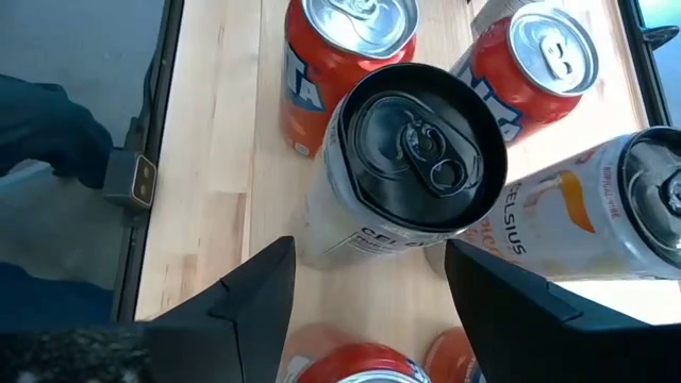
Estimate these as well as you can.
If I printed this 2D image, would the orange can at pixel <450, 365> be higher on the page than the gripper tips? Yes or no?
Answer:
no
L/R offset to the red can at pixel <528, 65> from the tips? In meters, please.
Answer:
right by 0.079 meters
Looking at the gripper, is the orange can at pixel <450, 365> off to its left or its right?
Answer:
right
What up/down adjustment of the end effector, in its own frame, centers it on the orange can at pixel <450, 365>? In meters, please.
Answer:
down by 0.113 meters
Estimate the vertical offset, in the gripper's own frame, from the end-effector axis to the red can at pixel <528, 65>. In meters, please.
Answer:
up by 0.055 meters
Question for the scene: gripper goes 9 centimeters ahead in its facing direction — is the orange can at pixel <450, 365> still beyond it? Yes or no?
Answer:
no
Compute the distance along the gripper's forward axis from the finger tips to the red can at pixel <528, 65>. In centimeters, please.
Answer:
about 8.5 centimeters
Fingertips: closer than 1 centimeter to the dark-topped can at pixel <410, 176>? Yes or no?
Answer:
no
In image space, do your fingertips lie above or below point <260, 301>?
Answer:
above
